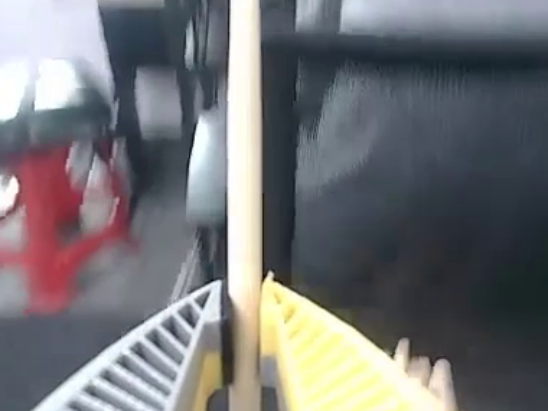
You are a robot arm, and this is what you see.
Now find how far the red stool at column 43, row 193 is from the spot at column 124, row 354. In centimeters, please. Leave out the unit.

147.3

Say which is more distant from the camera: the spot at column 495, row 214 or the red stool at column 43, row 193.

red stool at column 43, row 193

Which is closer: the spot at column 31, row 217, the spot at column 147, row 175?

spot at column 31, row 217

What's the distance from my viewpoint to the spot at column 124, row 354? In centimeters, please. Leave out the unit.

10.5

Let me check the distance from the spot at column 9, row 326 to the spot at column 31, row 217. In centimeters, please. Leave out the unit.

101.8

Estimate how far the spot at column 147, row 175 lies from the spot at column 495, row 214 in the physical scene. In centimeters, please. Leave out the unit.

162.9

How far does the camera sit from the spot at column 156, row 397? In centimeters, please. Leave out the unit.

9.6

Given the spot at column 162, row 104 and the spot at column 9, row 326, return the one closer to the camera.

spot at column 9, row 326

